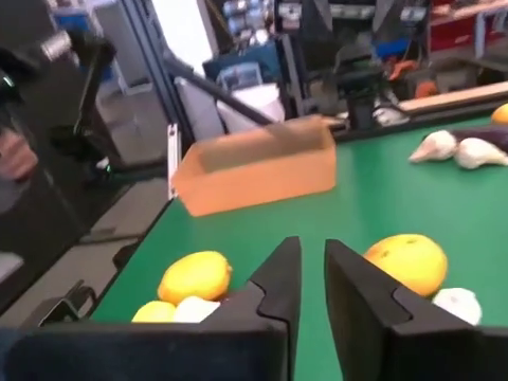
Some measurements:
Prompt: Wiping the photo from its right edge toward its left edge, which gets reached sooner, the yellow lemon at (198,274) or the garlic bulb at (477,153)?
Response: the garlic bulb

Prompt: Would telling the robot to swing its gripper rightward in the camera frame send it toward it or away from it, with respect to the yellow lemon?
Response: away from it

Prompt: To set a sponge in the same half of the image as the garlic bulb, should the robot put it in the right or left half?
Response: right

